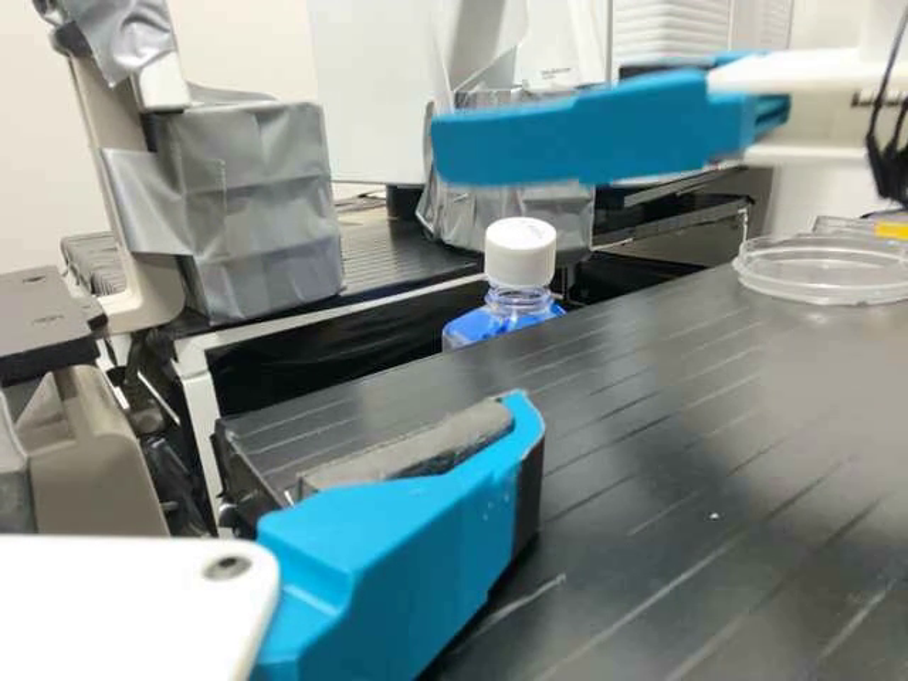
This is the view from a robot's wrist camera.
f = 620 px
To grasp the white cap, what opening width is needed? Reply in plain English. Edge to edge, the white cap spans 1.5 inches.
